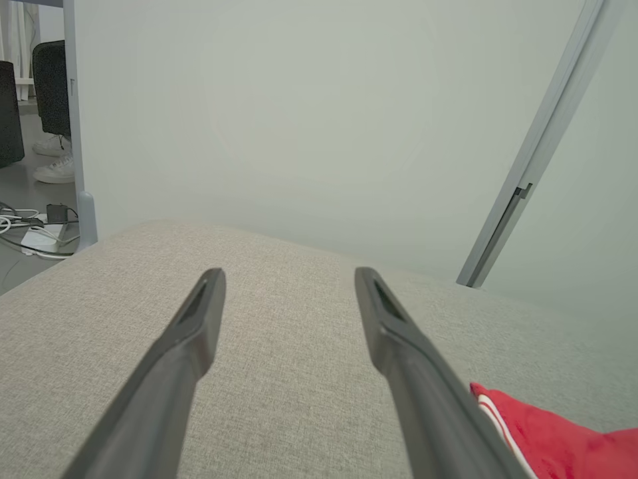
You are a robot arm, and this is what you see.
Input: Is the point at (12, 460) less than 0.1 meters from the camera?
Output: No.
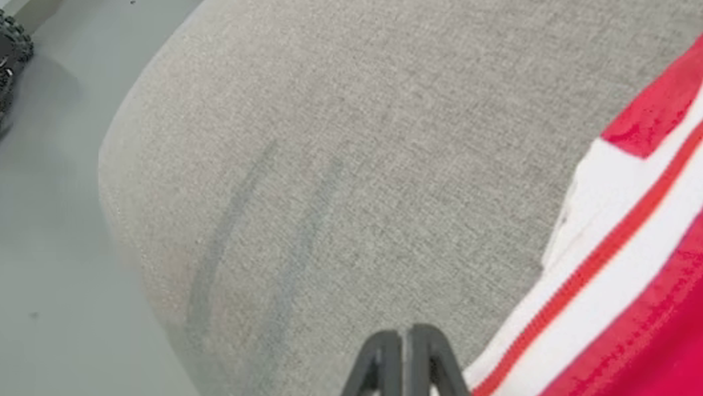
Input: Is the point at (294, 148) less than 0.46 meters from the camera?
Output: Yes.
